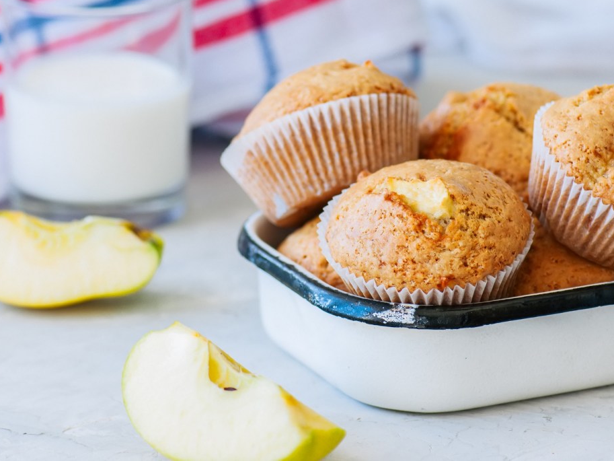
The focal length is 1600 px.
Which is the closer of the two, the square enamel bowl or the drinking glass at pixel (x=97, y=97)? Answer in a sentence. It's the square enamel bowl.
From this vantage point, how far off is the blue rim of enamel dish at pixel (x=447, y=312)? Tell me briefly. 48.4 centimetres.
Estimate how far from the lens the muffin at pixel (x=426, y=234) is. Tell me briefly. Estimated at 48.5 centimetres.
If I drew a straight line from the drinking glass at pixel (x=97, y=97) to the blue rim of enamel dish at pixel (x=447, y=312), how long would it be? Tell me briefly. 23.5 centimetres
